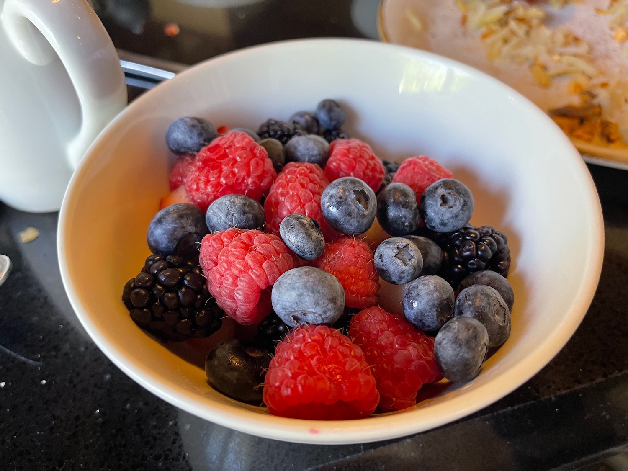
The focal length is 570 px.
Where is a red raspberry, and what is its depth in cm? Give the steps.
Pixel: (319, 377)
Edges: (270, 366), (377, 390)
Apparent size = sqrt((377 - 270)^2 + (390 - 366)^2) = 110 px
True size ≈ 2.2 cm
Depth = focal length * true size / apparent size = 570 * 2.2 / 110 = 11.4 cm
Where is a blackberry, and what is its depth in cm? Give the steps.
Pixel: (172, 299)
Edges: (135, 276), (217, 329)
Apparent size = sqrt((217 - 135)^2 + (329 - 276)^2) = 98 px
True size ≈ 2.2 cm
Depth = focal length * true size / apparent size = 570 * 2.2 / 98 = 12.8 cm
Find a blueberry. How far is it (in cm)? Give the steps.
Pixel: (307, 297)
Edges: (271, 294), (344, 300)
Apparent size = sqrt((344 - 271)^2 + (300 - 294)^2) = 73 px
True size ≈ 1.5 cm
Depth = focal length * true size / apparent size = 570 * 1.5 / 73 = 11.7 cm
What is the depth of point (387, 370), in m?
0.122
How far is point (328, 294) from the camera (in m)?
0.118
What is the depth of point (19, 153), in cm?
14.9
